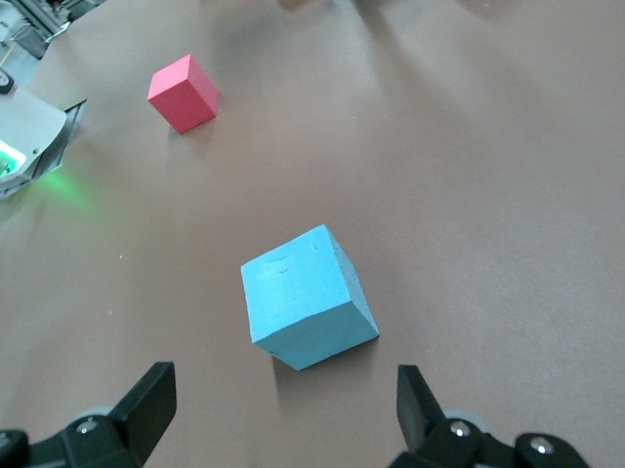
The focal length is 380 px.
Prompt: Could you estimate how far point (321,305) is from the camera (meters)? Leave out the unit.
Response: 0.210

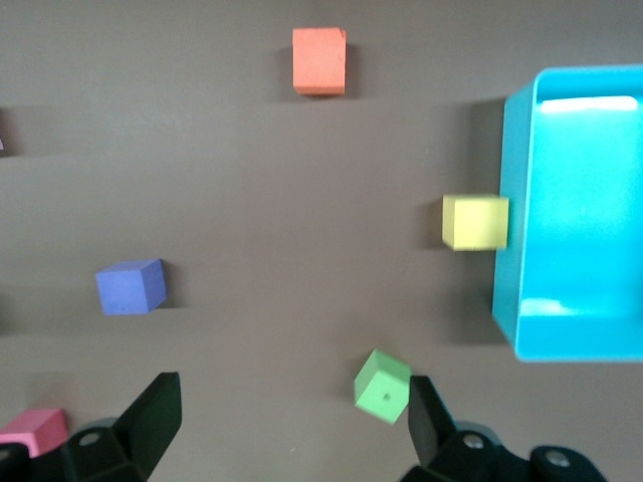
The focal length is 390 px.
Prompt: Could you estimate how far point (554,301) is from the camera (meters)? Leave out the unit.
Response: 0.538

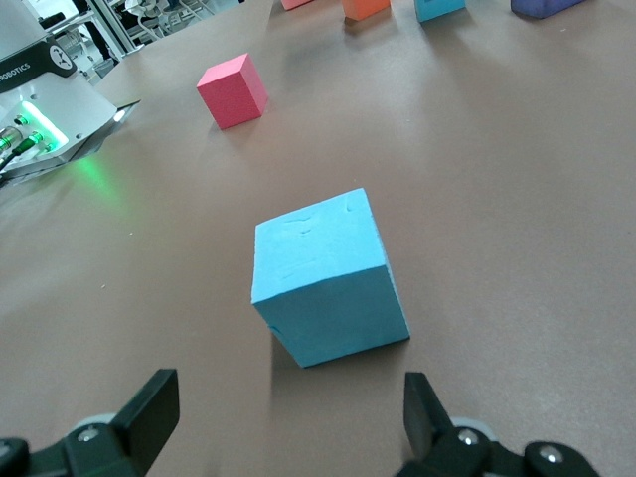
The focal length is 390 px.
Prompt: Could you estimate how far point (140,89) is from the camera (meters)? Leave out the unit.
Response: 0.797

